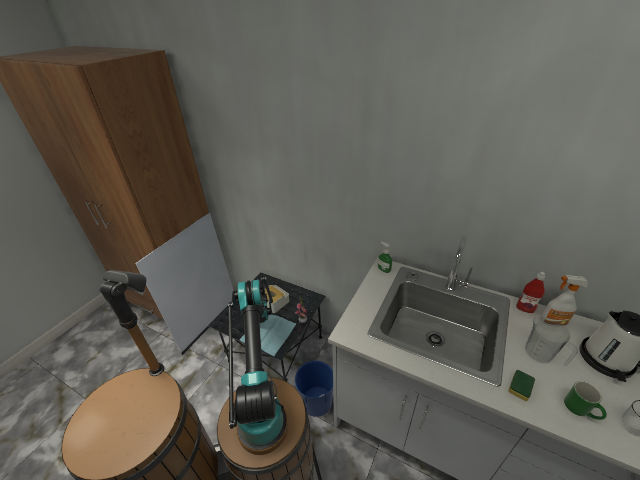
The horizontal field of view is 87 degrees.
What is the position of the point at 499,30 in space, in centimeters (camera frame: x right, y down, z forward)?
(60.3, -70.4, 112.2)

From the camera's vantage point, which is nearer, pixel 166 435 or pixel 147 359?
pixel 166 435

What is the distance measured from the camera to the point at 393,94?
1395 millimetres

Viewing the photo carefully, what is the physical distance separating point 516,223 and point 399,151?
0.595m

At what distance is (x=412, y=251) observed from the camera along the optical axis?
1.788 m

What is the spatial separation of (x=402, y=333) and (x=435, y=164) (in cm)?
83.0

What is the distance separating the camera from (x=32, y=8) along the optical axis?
2.018 m

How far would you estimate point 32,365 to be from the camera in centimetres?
244.5

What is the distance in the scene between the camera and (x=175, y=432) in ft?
3.565

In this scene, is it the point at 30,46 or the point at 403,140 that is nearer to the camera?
the point at 403,140

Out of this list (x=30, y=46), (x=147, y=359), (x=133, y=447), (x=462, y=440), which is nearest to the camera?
(x=133, y=447)

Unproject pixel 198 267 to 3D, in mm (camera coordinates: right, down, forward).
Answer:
(-879, 199, 2416)

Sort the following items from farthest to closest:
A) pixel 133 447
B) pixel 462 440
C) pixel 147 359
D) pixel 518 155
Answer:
1. pixel 462 440
2. pixel 518 155
3. pixel 147 359
4. pixel 133 447

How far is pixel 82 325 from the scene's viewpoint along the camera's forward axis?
273.0 centimetres

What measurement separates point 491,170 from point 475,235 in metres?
0.327

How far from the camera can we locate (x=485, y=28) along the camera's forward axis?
113.6 cm

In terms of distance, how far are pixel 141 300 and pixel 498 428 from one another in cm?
252.0

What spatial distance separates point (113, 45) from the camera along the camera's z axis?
2002mm

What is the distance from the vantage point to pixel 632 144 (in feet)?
3.675

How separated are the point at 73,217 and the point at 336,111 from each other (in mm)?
2214

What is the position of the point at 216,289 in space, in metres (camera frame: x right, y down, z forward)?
(-0.819, 0.392, 2.643)

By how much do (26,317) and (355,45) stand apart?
284.9 cm

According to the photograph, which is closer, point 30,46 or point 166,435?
point 166,435
